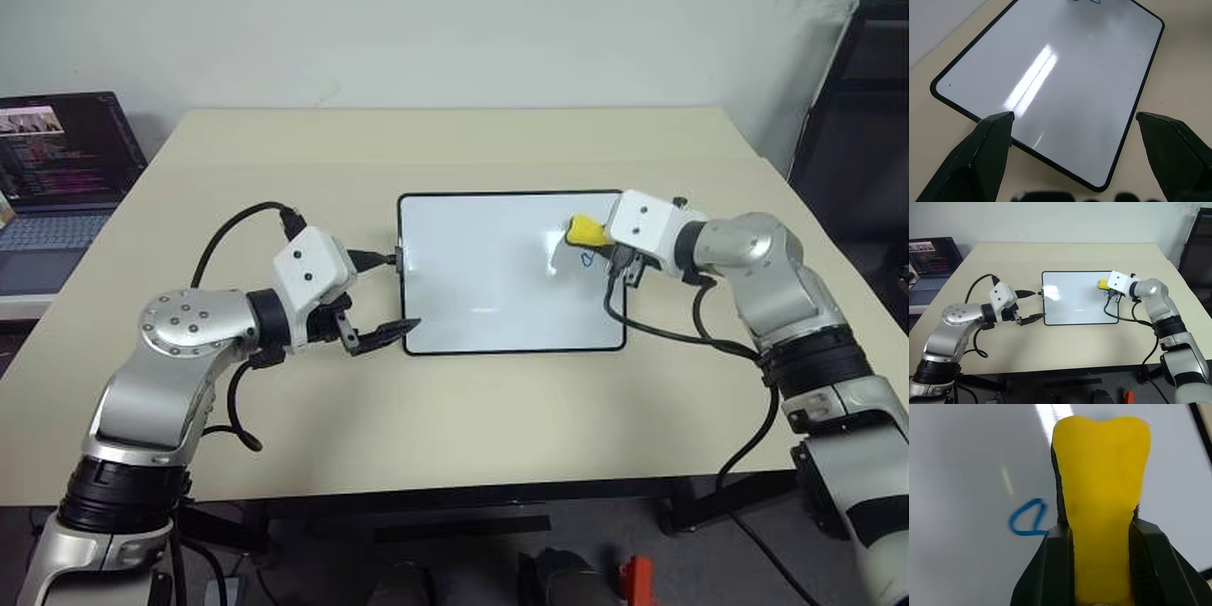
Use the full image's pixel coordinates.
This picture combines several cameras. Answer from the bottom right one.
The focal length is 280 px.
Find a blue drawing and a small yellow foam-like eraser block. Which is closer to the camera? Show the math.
Blue drawing: at (1027, 517), depth ≈ 12.4 cm
Small yellow foam-like eraser block: at (1098, 527), depth ≈ 9.1 cm
Depths: 9.1 < 12.4
Closer to the camera: small yellow foam-like eraser block
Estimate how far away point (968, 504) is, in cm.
11.8
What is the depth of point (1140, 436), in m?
0.097
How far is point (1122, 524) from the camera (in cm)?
9.1
